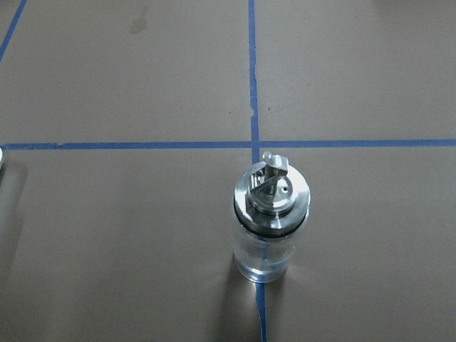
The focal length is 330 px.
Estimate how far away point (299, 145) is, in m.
0.435
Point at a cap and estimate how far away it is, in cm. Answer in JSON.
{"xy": [271, 192], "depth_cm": 21.5}
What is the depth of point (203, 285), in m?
0.357
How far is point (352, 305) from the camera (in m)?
0.345
